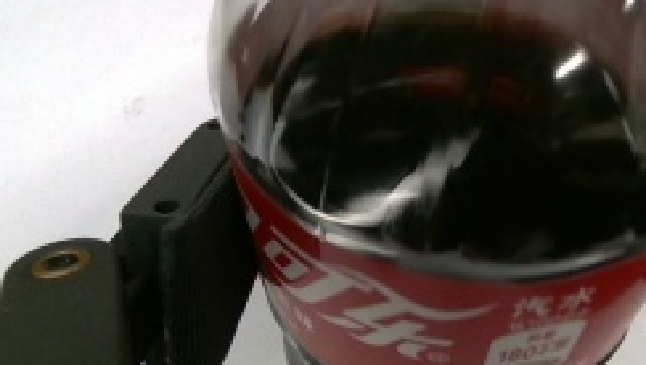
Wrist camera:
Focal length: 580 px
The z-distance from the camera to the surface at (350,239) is 6.2 centimetres.
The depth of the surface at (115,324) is 6.5 centimetres.
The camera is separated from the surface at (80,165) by 23.6 centimetres.
